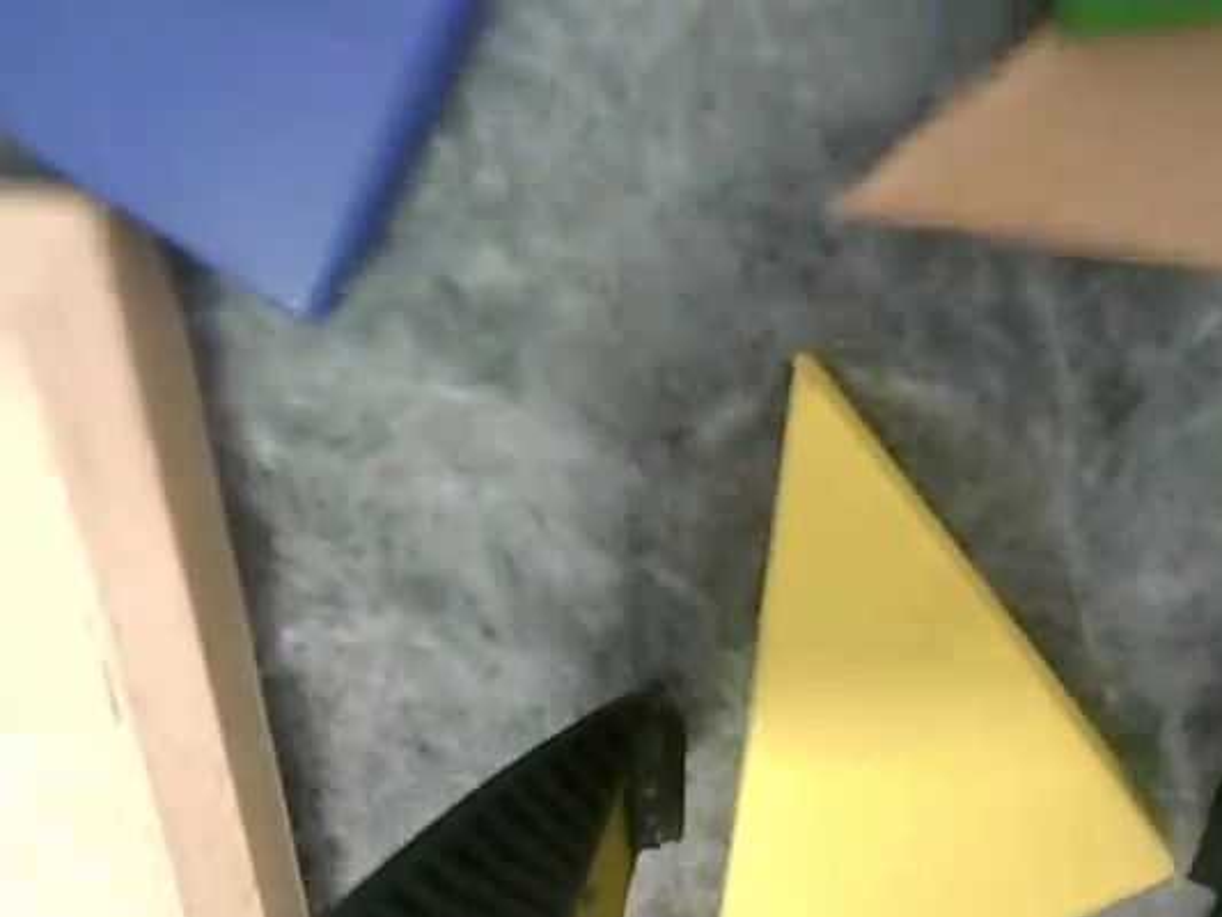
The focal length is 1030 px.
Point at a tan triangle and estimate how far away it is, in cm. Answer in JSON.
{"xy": [1124, 147], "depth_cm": 8.1}
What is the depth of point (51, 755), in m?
0.12
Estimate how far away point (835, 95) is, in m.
0.09
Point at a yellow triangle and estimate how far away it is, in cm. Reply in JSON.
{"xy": [941, 814], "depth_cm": 11.4}
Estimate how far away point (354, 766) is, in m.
0.12
